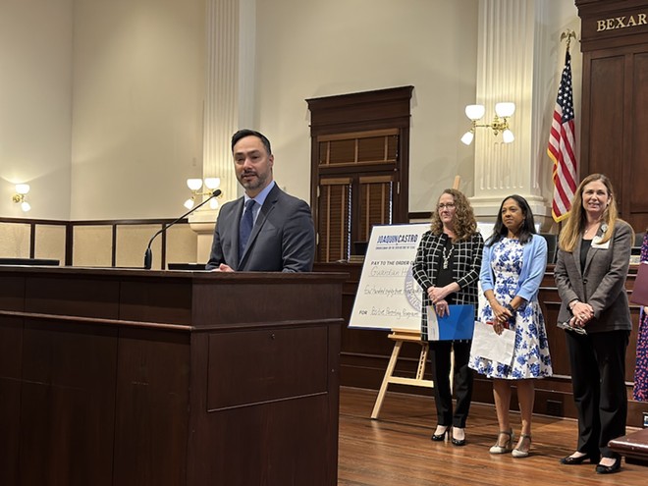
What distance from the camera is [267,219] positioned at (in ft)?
10.9

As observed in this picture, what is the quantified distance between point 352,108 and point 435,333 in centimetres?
461

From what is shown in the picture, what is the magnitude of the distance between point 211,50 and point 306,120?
5.51 ft

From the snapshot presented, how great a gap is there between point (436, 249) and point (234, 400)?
9.75ft

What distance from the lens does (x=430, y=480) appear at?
14.3 ft

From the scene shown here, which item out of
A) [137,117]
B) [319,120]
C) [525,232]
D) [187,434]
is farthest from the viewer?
[137,117]

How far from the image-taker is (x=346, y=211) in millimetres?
9461

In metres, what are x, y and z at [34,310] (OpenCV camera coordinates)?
(-1.10, 0.26, 3.16)

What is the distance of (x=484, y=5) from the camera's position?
815 cm

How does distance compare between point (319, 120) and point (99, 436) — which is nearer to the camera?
point (99, 436)

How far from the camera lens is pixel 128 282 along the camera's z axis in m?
2.80

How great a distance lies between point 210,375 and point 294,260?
0.77m

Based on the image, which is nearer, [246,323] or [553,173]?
[246,323]

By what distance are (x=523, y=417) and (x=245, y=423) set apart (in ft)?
8.82

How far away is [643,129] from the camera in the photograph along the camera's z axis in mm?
7211

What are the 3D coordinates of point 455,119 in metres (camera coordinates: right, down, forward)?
(1.36, -1.28, 8.59)

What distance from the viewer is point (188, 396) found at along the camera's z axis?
2.57 metres

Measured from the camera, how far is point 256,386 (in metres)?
2.79

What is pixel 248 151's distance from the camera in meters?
3.30

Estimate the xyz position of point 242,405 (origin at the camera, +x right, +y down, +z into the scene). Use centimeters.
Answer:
(-27, 54, 274)

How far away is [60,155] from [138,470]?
401 inches

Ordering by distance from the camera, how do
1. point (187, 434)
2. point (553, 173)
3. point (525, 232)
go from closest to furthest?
point (187, 434), point (525, 232), point (553, 173)

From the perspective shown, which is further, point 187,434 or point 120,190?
point 120,190
